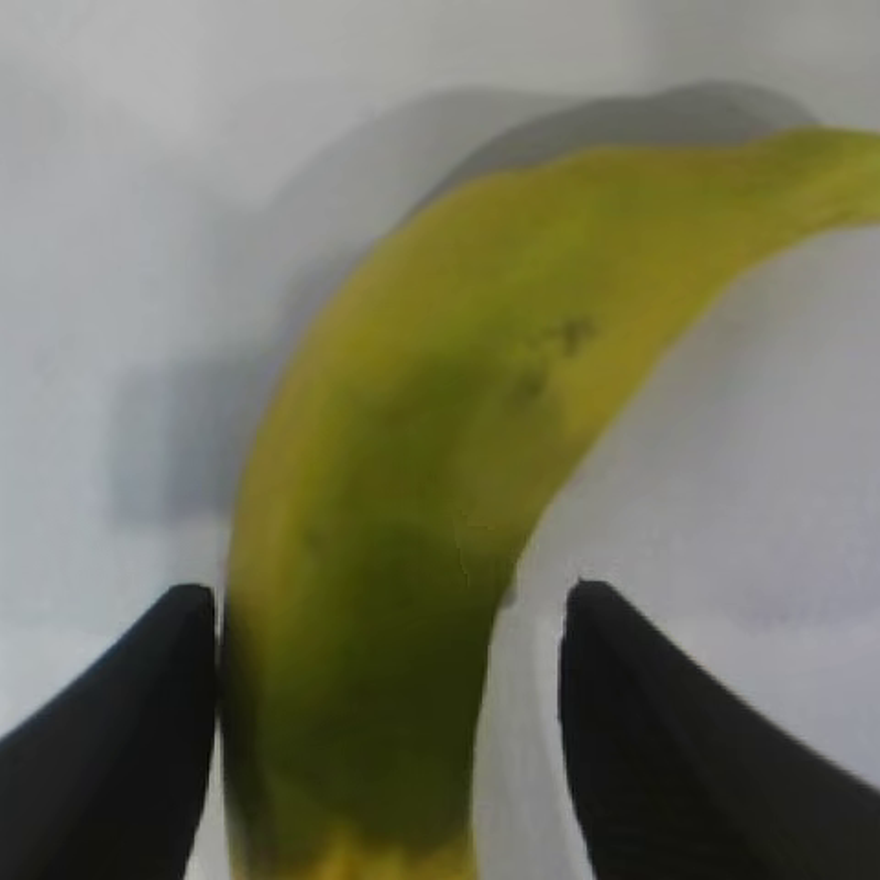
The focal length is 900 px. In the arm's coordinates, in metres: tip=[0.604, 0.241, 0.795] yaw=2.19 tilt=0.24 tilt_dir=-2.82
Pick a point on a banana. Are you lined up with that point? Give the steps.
Banana: at (450, 389)
Going straight down, the gripper lands at: (390, 647)
Offset right in the picture ≈ 0.003 m
Offset up in the picture ≈ 0.037 m
Picture right, in the arm's axes = (cos(yaw), sin(yaw)) = (cos(2.19), sin(2.19)) = (-0.580, 0.814)
Picture up, in the arm's axes = (-sin(yaw), cos(yaw)) = (-0.814, -0.580)
Move = offset right × picture right + offset up × picture up = 0.003 × (-0.580, 0.814) + 0.037 × (-0.814, -0.580) = (-0.032, -0.019) m
New position = tip + move = (0.604, 0.241) + (-0.032, -0.019) = (0.572, 0.222) m
Length of the move = √((-0.032)² + (-0.019)²) = 0.037 m
Lined up (within 0.02 m)? 0.037 ≥ 0.02, so no
